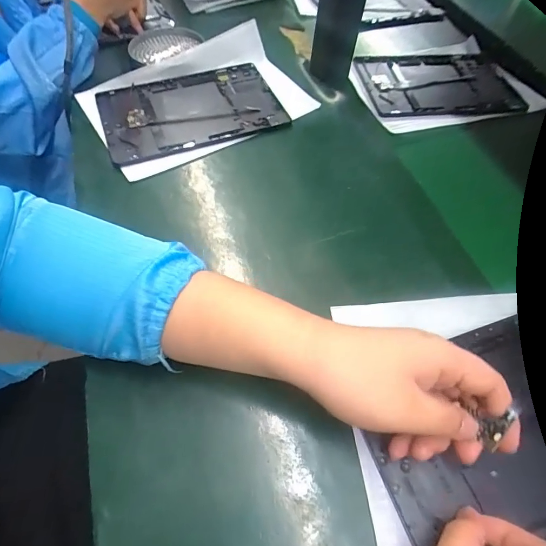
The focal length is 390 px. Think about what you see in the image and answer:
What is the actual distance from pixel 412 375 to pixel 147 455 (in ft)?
0.693

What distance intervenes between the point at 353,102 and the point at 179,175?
0.896 ft

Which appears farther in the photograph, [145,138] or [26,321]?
[145,138]

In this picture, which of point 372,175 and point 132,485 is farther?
point 372,175

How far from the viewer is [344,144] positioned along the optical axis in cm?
49.1

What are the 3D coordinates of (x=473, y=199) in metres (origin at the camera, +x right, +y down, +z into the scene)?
(0.316, -0.116, 0.609)

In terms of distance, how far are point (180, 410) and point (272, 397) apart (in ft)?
0.252

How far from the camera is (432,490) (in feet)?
0.947

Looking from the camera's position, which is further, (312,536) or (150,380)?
(150,380)

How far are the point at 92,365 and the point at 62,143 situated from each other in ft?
1.766

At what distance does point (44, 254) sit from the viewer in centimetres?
30.4

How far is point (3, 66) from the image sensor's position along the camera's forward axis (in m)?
0.483

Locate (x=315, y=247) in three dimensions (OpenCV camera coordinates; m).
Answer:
(0.045, -0.027, 0.406)

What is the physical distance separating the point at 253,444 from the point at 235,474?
25 mm

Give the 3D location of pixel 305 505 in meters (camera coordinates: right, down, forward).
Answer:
(0.024, 0.171, 0.285)

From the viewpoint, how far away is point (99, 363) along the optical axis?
0.320 meters

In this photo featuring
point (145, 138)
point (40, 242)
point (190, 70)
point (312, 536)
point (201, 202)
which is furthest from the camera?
point (190, 70)

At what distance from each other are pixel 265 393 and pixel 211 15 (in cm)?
69.1

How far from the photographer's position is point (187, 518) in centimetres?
28.3

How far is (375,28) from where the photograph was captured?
0.716 metres

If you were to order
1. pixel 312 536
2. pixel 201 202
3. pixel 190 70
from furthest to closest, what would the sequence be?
pixel 190 70
pixel 201 202
pixel 312 536

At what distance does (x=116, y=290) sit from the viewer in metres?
0.289

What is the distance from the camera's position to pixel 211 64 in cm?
57.5
